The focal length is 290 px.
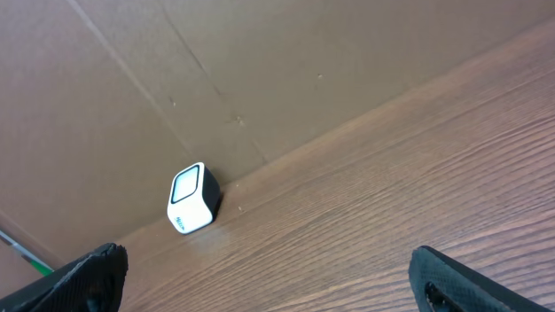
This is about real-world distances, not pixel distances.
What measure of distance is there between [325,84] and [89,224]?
760 millimetres

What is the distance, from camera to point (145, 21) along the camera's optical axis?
54.3cm

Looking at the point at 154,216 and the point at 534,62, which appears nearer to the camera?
the point at 534,62

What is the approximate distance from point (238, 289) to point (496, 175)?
329 mm

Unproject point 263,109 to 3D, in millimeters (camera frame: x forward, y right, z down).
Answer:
(610, -29, -99)

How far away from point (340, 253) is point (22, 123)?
0.785 m

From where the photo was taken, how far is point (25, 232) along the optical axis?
86.1 cm

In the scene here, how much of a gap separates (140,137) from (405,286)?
615 mm

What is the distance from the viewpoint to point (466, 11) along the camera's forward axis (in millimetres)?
503

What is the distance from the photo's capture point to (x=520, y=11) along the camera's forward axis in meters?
0.498

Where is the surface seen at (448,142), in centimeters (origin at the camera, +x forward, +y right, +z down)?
(38.8, 23.0, -1.9)

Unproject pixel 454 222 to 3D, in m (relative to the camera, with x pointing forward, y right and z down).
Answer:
(0.288, 0.177, 0.066)

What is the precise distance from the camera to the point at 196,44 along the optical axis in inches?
21.94

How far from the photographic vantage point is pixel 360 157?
475 millimetres

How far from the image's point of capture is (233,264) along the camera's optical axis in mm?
425

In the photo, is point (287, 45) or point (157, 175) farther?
point (157, 175)

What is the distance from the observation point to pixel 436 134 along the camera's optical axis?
1.367 ft

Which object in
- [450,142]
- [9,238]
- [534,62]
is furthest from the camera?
[9,238]

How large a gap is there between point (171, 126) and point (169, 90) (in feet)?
0.270

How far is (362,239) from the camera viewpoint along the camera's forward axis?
1.094ft

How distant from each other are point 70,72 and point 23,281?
78.9cm

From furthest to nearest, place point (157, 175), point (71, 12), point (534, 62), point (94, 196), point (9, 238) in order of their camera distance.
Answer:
point (9, 238)
point (94, 196)
point (157, 175)
point (71, 12)
point (534, 62)

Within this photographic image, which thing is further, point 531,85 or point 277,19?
point 277,19
